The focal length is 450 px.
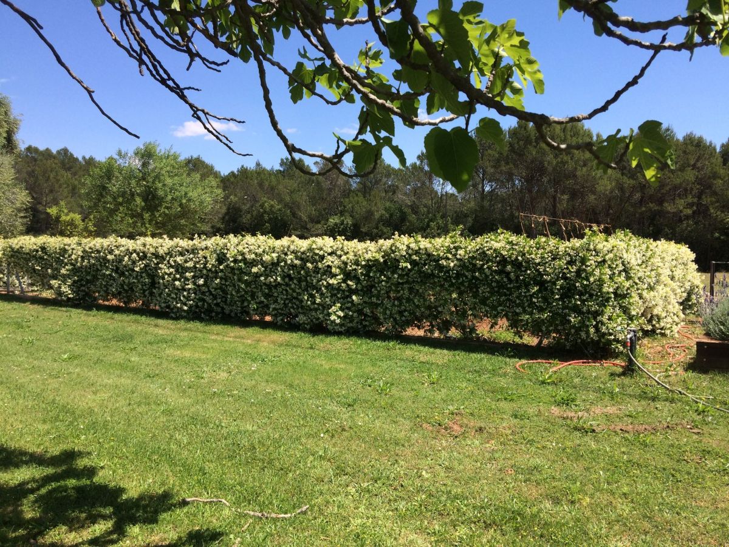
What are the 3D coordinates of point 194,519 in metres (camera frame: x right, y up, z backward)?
(-1.11, -1.61, -2.93)

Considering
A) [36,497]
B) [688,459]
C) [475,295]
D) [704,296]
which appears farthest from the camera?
[704,296]

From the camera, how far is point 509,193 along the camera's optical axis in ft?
97.9

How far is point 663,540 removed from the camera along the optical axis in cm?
275

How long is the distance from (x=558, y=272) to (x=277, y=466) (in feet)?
17.1

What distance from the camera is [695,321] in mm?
10078

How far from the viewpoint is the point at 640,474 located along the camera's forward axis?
3.51m

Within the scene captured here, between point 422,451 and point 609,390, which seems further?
point 609,390

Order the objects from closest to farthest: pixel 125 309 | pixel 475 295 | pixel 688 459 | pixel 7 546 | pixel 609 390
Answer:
pixel 7 546 < pixel 688 459 < pixel 609 390 < pixel 475 295 < pixel 125 309

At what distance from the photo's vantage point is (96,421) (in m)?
4.54

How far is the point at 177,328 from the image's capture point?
31.8ft

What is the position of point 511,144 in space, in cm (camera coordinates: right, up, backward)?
(898, 783, -2733)

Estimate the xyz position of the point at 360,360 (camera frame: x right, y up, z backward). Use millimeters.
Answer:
(-61, -1352, -6957)

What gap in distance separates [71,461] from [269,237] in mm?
6904

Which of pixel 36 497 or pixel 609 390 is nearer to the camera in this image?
pixel 36 497

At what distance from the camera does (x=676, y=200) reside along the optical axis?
978 inches

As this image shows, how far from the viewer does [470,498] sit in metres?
3.21

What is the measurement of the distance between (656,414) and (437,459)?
8.48 ft

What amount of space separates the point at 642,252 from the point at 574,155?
19.9 meters

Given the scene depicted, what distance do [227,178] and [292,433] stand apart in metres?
43.2

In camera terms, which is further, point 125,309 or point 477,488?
point 125,309

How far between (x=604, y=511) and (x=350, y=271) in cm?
623

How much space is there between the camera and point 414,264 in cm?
818
